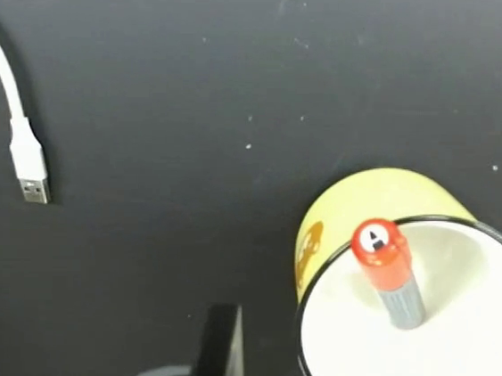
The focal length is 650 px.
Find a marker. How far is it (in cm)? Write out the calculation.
Position in the image: (385, 264)
Opposite edges: (371, 285), (412, 262)
Apparent size = sqrt((412 - 371)^2 + (285 - 262)^2) = 47 px
Real size ≈ 1.7 cm
Depth = focal length * real size / apparent size = 650 * 1.7 / 47 = 23.5 cm
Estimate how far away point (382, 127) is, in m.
0.315
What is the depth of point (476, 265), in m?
0.253
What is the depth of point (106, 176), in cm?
31.6
